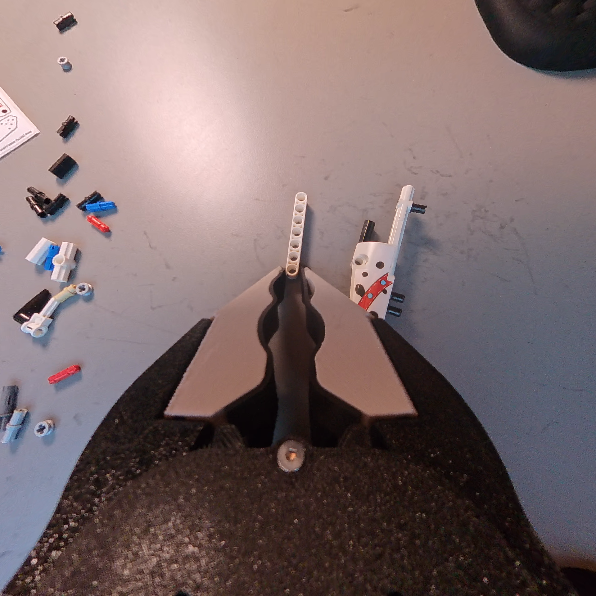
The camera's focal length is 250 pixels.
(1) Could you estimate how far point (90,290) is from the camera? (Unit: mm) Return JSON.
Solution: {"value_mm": 153}
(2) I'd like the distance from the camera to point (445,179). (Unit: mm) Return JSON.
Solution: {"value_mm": 167}
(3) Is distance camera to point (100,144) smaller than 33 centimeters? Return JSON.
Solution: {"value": true}
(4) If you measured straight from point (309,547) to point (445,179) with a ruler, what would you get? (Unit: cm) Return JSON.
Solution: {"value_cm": 19.9}
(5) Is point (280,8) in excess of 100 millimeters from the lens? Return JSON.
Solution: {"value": true}
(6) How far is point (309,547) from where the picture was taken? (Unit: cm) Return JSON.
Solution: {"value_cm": 4.1}
